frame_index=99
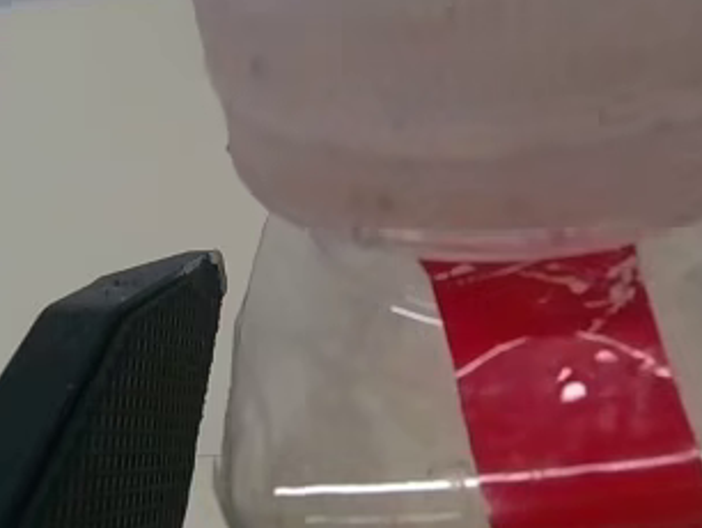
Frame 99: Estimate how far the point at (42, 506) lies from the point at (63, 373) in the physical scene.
1.1 centimeters
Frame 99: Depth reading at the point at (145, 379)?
7.9 centimeters
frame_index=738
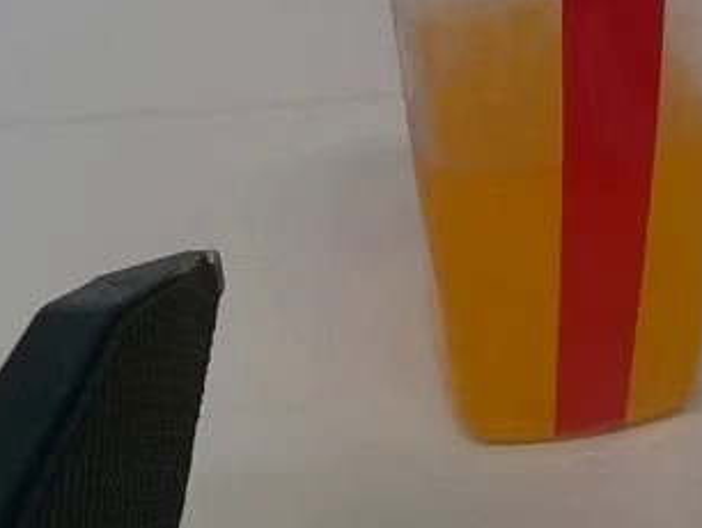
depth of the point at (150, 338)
8.3 centimeters
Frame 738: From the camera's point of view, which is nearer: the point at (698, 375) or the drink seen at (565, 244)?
The drink seen at (565, 244)
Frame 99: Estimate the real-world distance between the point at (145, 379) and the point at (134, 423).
0.4 centimeters
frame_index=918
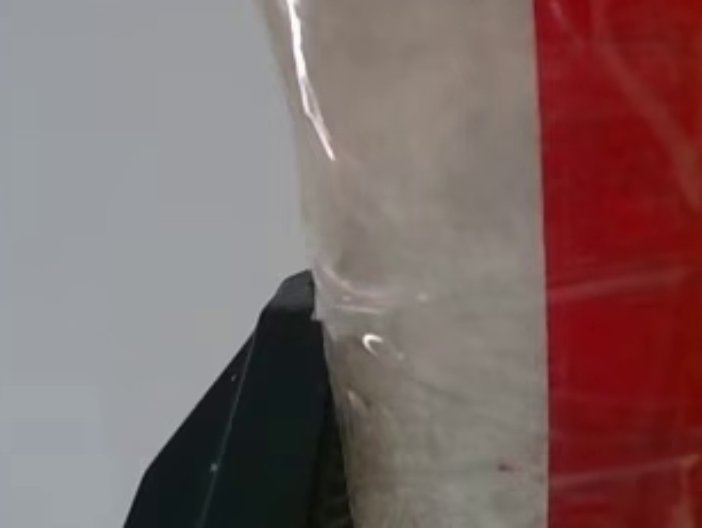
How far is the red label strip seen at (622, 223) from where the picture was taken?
5.8 centimeters
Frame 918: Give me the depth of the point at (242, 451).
6.6 centimeters
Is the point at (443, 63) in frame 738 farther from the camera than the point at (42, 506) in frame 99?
Yes
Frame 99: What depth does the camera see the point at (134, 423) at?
7.7 centimeters
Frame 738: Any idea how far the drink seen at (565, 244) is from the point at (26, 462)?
7.6 centimeters
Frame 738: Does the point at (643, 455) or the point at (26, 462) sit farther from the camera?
The point at (643, 455)
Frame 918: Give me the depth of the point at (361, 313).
6.5 centimeters
